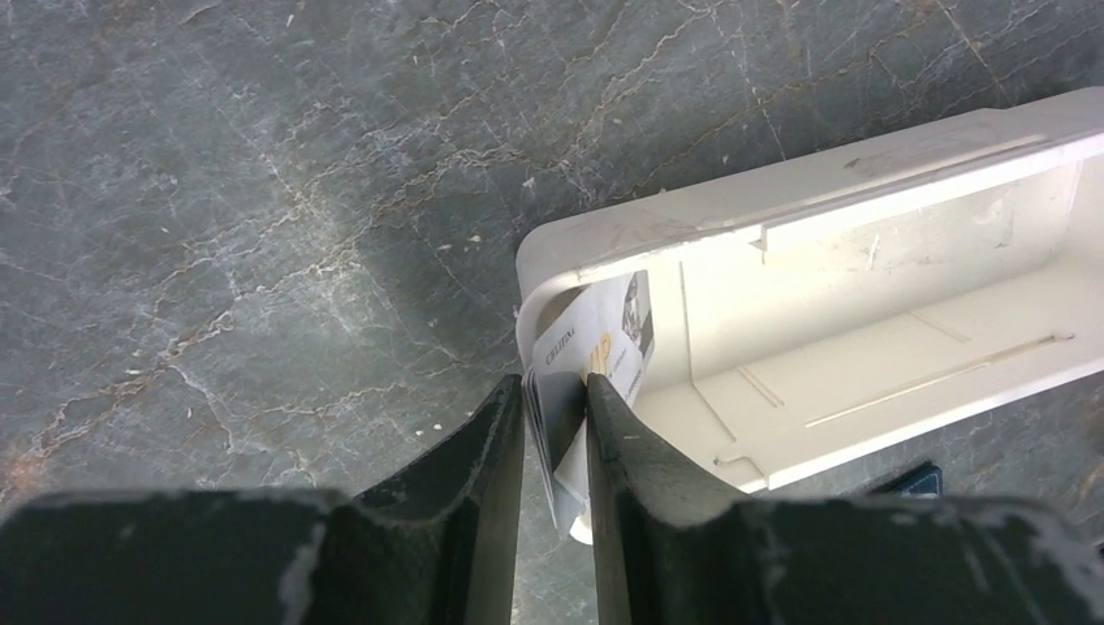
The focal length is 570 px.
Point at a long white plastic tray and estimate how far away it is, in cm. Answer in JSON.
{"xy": [875, 272], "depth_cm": 23.8}
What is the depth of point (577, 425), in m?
0.149
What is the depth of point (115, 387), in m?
0.183
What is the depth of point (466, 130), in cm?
17.7
